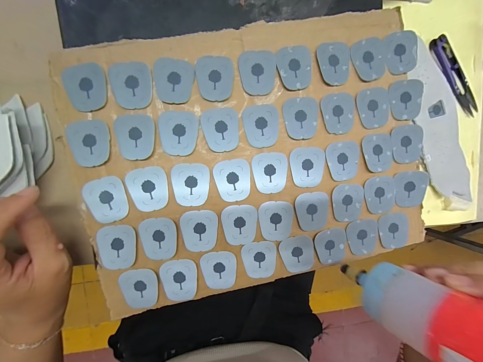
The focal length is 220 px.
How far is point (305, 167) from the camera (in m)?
0.21
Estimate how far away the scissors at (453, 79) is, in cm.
25.4
